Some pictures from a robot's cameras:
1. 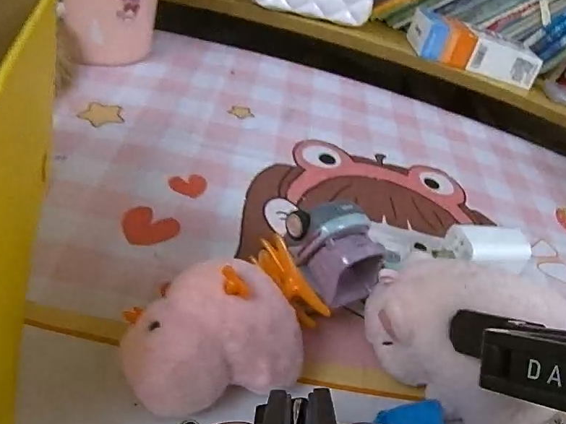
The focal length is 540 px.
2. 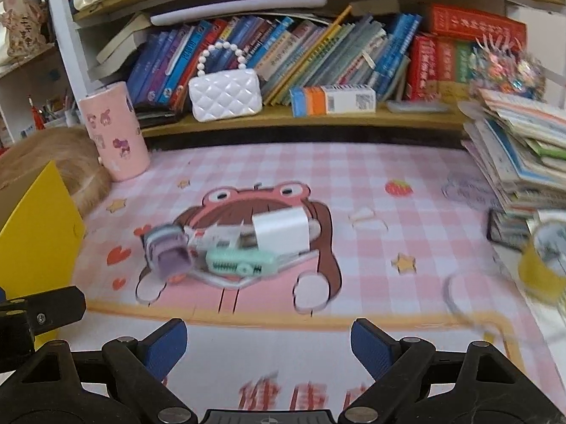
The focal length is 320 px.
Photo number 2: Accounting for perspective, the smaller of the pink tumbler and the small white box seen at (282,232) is the small white box.
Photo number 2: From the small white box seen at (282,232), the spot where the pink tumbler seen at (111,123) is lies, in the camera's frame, 0.26 metres left, 0.18 metres up and 0.14 metres forward.
